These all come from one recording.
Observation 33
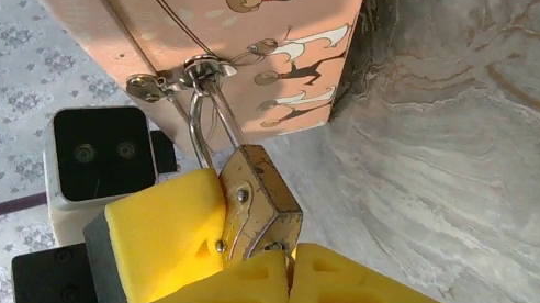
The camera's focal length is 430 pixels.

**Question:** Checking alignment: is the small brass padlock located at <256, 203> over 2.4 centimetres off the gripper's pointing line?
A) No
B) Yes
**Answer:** A

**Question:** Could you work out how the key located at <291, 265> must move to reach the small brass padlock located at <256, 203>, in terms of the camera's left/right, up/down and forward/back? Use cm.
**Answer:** Left 0.8 centimetres; up 0.7 centimetres; forward 2.0 centimetres

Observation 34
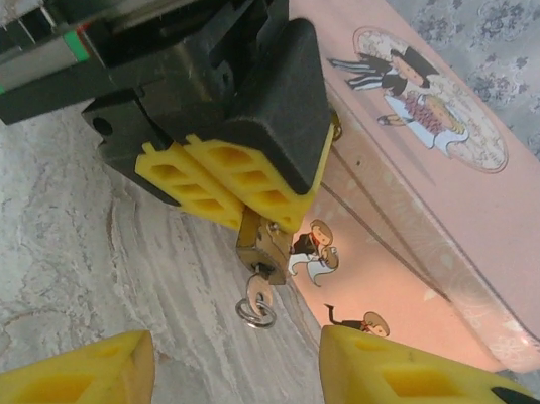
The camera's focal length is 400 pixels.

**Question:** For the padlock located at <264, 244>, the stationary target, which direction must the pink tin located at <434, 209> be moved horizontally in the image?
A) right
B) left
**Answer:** B

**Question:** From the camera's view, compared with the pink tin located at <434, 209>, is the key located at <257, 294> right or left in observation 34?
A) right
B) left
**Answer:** B

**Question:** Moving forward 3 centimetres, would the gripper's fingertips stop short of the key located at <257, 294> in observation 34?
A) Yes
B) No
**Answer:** A

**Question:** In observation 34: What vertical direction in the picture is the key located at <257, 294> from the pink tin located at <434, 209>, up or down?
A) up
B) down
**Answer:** B

